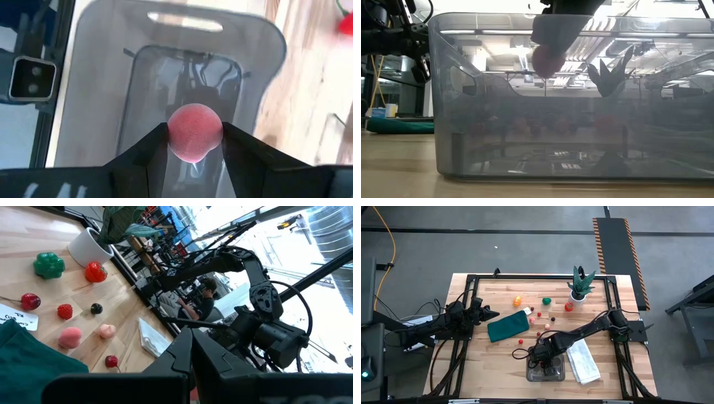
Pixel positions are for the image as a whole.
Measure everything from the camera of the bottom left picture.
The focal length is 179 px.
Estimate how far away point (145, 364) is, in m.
0.463
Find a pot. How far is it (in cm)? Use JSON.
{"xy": [88, 244], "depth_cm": 45.9}
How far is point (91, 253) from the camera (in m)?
0.468
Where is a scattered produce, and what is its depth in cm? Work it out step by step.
Location: (70, 338)
Opposite edges: (69, 327), (69, 348)
Span in pixels = 348 - 327 = 21 px
True span: about 3.3 cm
Depth = focal length * true span / span in pixels = 179 * 3.3 / 21 = 28.1 cm
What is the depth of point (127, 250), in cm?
281.2
